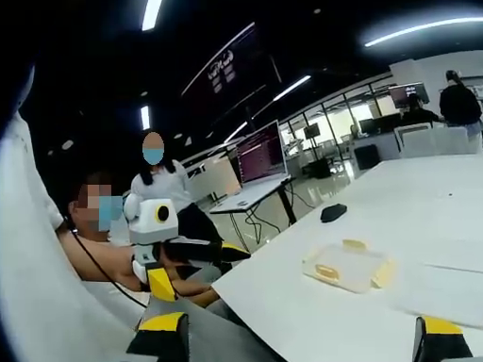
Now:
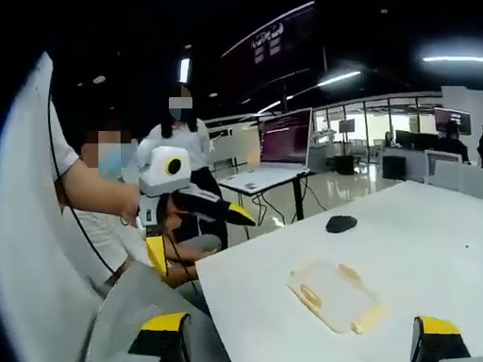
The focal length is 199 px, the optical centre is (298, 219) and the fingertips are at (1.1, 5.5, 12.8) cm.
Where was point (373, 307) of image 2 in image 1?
[384, 263]
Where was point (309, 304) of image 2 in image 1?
[327, 280]
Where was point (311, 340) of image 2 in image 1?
[339, 306]
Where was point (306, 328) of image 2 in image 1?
[331, 299]
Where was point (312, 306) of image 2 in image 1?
[330, 280]
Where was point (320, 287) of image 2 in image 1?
[332, 264]
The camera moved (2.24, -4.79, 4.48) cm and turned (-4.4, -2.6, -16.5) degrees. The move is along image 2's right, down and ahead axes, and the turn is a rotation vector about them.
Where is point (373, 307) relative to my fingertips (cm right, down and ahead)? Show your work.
Match in image 1: (384, 263)
Lens distortion: too large to triangulate
Depth: about 30.6 cm
Right of the camera: about 13.1 cm
Down from the camera: about 15.3 cm
Offset = (right, down, depth) - fingertips = (13.1, 15.3, 30.6) - (1.1, 5.5, 12.8) = (12.0, 9.8, 17.8) cm
If I closed now, would that point be between the fingertips? no
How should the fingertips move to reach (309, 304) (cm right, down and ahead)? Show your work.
Match in image 1: (327, 280)
Lens distortion: too large to triangulate
Depth: about 32.7 cm
Right of the camera: about 2.0 cm
Down from the camera: about 15.0 cm
Offset = (right, down, depth) - fingertips = (2.0, 15.0, 32.7) - (1.1, 5.5, 12.8) = (0.9, 9.5, 19.9) cm
If I closed now, would that point be between the fingertips? no
